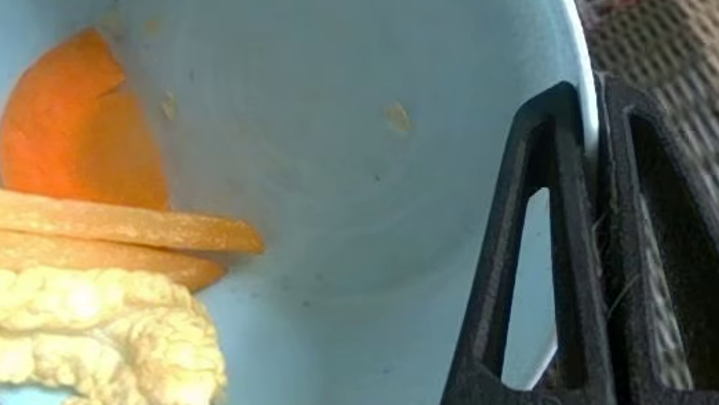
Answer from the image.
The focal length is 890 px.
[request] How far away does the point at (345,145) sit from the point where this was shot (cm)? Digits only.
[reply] 18.7
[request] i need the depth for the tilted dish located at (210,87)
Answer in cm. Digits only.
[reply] 19.3
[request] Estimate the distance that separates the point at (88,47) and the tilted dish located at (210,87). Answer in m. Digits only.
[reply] 0.024
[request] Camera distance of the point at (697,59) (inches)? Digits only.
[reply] 20.9
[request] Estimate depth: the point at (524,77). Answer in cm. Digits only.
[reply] 14.6
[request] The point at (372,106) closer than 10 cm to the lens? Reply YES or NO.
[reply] NO.
